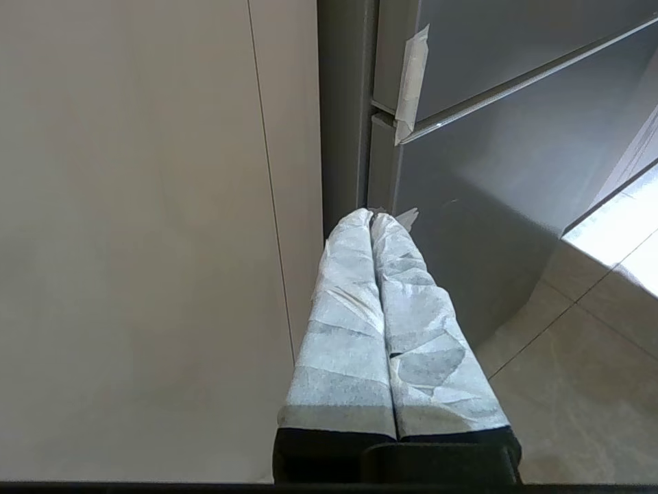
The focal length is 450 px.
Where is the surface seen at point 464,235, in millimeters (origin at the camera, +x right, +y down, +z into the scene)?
(202, -17, 669)

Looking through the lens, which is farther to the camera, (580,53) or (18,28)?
(580,53)

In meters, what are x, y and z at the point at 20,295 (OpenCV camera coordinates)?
(-0.255, 0.040, 0.367)

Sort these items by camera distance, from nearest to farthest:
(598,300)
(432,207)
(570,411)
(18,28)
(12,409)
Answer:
(18,28), (12,409), (432,207), (570,411), (598,300)

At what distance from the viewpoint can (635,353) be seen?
1170mm

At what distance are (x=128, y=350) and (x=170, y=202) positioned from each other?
18.6cm

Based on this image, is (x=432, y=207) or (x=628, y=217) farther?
(x=628, y=217)

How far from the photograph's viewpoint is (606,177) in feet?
4.461

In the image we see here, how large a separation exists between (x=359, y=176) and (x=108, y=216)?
0.872 feet

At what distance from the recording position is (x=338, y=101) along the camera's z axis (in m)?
0.474

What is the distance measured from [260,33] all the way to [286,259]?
0.917 ft

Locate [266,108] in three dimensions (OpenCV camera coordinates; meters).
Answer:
(-0.057, -0.127, 0.413)

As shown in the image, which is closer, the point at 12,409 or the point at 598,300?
the point at 12,409

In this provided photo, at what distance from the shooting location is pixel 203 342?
0.560 meters

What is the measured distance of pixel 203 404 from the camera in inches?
25.35

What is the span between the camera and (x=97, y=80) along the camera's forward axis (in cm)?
30.9

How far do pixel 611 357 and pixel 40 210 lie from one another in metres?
1.310

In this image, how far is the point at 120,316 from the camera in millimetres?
449

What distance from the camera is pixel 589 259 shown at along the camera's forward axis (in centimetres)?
141.2

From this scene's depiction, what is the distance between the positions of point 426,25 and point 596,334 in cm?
115.0

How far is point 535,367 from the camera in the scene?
1153 millimetres

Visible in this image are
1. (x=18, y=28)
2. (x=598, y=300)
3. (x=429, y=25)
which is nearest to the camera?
(x=18, y=28)

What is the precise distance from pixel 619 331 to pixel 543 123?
2.892 ft
